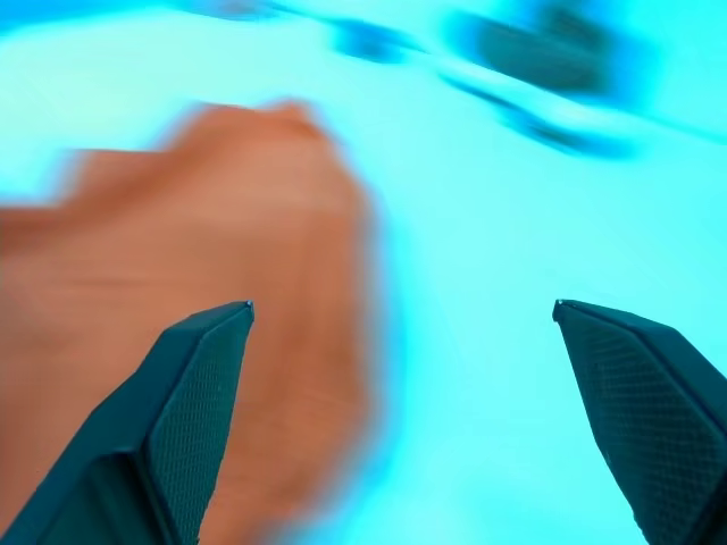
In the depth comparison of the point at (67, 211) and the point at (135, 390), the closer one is the point at (135, 390).
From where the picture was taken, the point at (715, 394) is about 6.3 centimetres away.
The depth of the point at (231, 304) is 10.9 centimetres.
